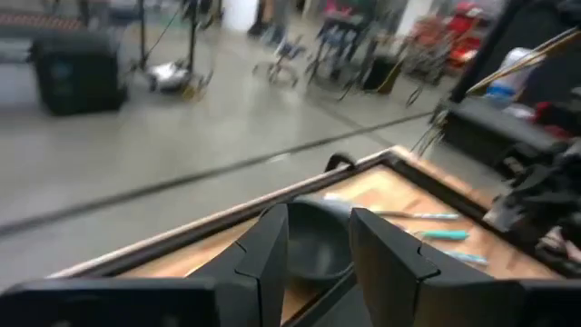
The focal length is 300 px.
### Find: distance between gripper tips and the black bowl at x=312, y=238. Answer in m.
0.367 m

